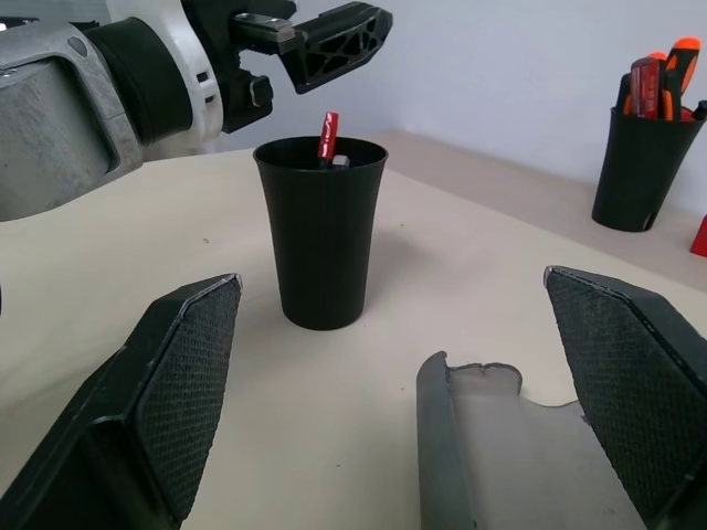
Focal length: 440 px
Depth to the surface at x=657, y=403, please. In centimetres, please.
6.4 cm

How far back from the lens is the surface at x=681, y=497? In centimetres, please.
6.1 cm

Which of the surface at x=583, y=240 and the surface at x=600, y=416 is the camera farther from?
the surface at x=583, y=240

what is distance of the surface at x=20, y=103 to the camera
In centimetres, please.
12.7 cm

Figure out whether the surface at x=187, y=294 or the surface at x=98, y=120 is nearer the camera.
the surface at x=187, y=294

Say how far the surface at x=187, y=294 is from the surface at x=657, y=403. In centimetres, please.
7.8 cm

